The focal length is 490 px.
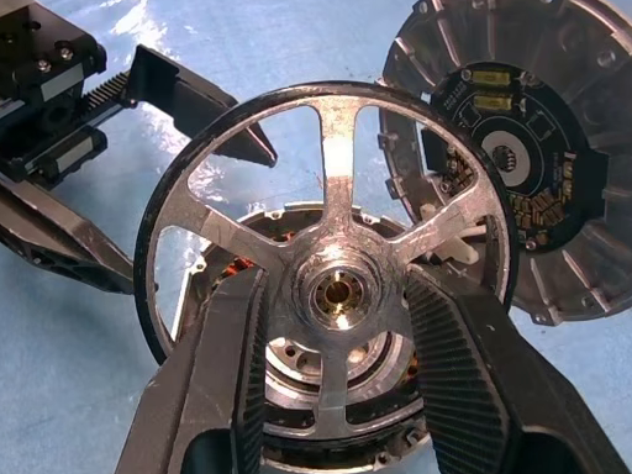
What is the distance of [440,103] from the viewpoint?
144 millimetres

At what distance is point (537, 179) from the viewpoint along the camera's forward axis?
12.8 centimetres

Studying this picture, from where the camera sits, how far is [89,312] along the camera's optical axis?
0.189 metres

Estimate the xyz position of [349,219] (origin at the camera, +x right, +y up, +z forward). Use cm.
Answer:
(0.7, 0.4, 10.2)

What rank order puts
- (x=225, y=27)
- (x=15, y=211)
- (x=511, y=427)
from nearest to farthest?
(x=511, y=427)
(x=15, y=211)
(x=225, y=27)

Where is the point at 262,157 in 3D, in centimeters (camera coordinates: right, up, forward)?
(-2.1, 3.1, 19.0)

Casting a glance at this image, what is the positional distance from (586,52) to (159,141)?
20.3 centimetres

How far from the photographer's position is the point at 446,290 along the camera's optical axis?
85 millimetres

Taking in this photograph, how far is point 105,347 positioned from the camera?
0.181m

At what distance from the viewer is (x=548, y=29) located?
0.103 metres

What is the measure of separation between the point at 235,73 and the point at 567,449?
0.271 metres

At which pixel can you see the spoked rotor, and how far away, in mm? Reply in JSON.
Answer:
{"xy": [328, 251], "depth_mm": 100}

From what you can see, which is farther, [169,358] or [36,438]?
[36,438]

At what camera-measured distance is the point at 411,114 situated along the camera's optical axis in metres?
0.104

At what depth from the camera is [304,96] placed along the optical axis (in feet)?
0.307

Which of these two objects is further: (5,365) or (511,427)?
(5,365)

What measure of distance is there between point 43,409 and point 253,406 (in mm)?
138

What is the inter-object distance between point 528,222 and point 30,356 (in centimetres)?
17.8
